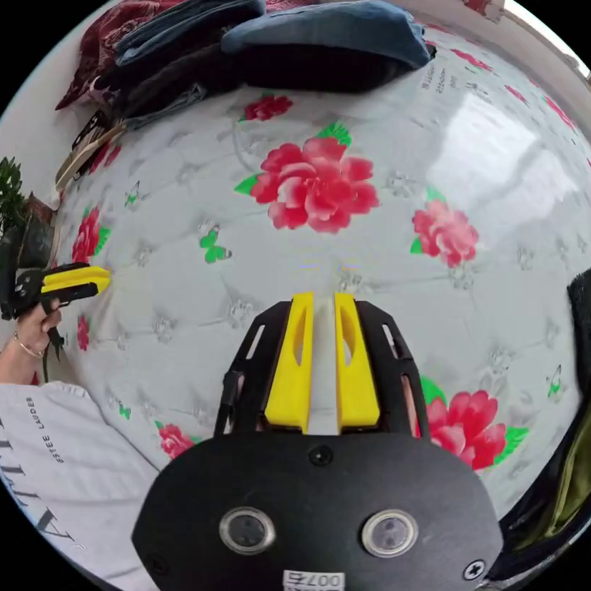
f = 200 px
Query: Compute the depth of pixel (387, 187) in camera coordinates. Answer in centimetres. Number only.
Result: 14.2
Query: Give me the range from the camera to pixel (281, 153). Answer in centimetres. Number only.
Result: 15.6
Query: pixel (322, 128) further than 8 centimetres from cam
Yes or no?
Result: Yes.
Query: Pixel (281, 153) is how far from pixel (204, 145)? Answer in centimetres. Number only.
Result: 10.2
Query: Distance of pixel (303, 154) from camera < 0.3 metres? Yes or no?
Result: Yes.
